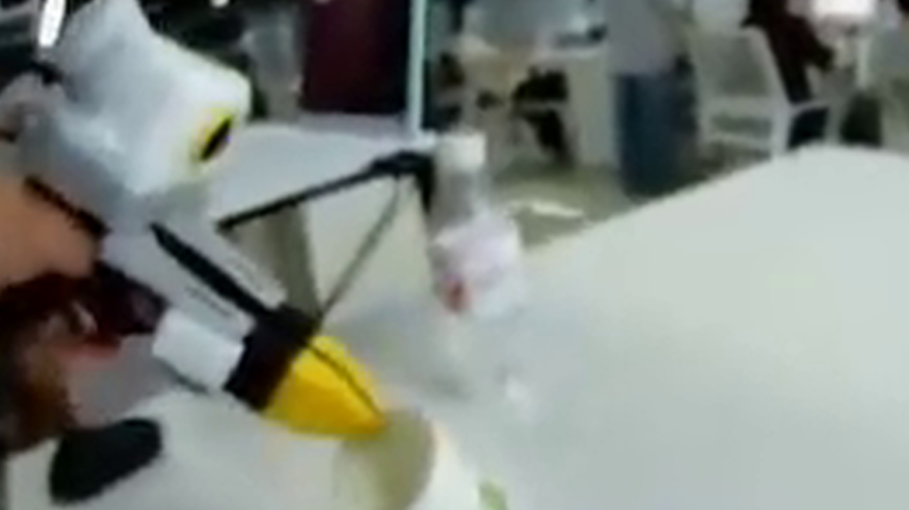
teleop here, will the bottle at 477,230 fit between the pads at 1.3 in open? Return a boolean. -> False
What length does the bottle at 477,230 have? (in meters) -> Approximately 0.180 m
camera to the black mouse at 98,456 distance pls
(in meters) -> Approximately 0.445 m
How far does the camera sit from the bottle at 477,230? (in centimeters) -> Approximately 46.9 cm
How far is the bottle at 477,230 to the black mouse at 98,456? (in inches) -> Approximately 12.4 in
